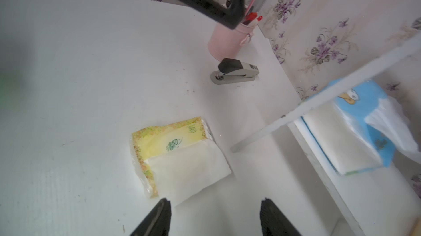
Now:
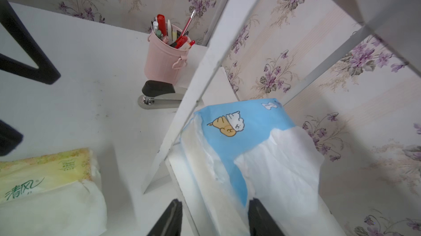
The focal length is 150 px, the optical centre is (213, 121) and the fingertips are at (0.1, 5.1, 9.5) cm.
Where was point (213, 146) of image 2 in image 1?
[344, 109]
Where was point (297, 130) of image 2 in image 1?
[391, 99]
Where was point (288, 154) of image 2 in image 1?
[390, 116]
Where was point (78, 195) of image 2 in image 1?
[206, 149]
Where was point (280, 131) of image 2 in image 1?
[382, 100]
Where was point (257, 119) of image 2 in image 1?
[365, 91]
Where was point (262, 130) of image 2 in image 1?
[372, 99]
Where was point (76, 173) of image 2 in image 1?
[198, 134]
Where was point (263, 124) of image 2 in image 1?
[371, 94]
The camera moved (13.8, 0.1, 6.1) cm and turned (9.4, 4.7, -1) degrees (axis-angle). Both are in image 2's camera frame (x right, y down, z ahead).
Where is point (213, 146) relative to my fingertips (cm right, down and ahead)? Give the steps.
Same point in image 1: (344, 109)
Lens distortion: small
Without the rotation = (344, 109) rotated by (-9.4, -4.7, 1) degrees = (324, 136)
Parallax in x = 324 - 213 = 111 px
Pixels from centre = 324 - 213 = 111 px
Depth = (focal length · move right - pixels from centre · move ahead) / parallax = (150 · 13.8 - 111 · 6.1) / 111 = (2070 - 677.1) / 111 = 1392.9 / 111 = 12.5 cm
Right of the camera ≈ 0.0 cm
Down from the camera ≈ 1.9 cm
From the fingertips = (right, down, depth) - fingertips = (0.0, 1.9, 12.5) - (0.1, 5.1, 9.5) = (-0.1, -3.2, 3.0) cm
Between the fingers? no
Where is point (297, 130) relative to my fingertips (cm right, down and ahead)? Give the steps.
Same point in image 1: (391, 99)
Lens distortion: small
Without the rotation = (391, 99) rotated by (-9.4, -4.7, 1) degrees = (363, 127)
Parallax in x = 363 - 297 = 66 px
Pixels from centre = 363 - 213 = 150 px
Depth = (focal length · move right - pixels from centre · move ahead) / parallax = (150 · 13.8 - 150 · 6.1) / 66 = (2070 - 915) / 66 = 1155 / 66 = 17.5 cm
Right of the camera = (x - centre x) · depth / focal length = (297 - 213) · 17.5 / 150 = 9.8 cm
Down from the camera = (y - centre y) · depth / focal length = (130 - 121) · 17.5 / 150 = 1.1 cm
From the fingertips = (right, down, depth) - fingertips = (9.8, 1.1, 17.5) - (0.1, 5.1, 9.5) = (9.7, -4.0, 8.0) cm
Between the fingers? no
